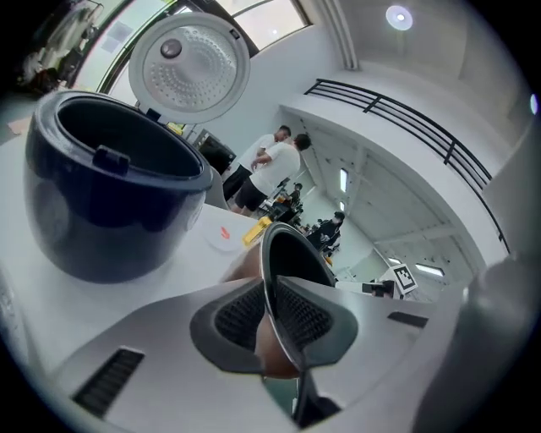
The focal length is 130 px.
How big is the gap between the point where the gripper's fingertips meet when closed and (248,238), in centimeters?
58.9

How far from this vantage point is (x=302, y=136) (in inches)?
61.95

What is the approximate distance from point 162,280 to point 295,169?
69.47 inches

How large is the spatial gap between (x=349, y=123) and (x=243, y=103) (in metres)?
2.418

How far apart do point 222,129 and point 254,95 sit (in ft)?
3.812

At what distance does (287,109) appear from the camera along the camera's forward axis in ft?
9.583

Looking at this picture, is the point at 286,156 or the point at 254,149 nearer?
the point at 286,156

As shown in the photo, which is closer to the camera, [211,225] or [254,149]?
[211,225]

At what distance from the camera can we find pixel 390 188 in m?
2.497

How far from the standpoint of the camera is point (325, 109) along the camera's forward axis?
7.350 feet

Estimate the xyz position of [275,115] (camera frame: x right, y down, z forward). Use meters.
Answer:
(0.109, -2.836, 3.121)

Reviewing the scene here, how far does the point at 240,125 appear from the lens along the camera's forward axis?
2.889 metres

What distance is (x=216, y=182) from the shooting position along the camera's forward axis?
3.341ft

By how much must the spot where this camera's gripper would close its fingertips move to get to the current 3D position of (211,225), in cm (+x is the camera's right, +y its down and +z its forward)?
(-27.6, -0.8, 43.9)

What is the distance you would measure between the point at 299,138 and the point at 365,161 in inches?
86.37

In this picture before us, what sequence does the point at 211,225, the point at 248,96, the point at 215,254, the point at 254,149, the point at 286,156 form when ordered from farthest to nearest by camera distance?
the point at 248,96, the point at 254,149, the point at 286,156, the point at 211,225, the point at 215,254

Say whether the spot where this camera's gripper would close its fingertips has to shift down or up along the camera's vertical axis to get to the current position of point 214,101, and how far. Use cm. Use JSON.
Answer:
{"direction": "up", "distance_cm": 36.8}

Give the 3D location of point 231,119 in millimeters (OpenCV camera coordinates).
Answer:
(-977, -2339, 2653)

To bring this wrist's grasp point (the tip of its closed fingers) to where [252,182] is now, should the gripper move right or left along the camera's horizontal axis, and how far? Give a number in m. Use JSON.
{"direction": "left", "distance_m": 0.259}

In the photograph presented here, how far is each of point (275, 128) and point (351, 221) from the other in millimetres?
4917

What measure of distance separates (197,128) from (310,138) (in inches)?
144.59

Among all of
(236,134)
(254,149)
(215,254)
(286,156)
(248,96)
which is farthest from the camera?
(236,134)

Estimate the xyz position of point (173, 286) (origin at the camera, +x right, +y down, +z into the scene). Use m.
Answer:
(-0.236, 0.172, 0.246)

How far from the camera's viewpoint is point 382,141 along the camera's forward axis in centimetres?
156.3

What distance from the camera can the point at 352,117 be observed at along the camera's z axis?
1.901 metres

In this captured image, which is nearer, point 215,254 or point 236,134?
point 215,254

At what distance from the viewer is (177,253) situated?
1.057ft
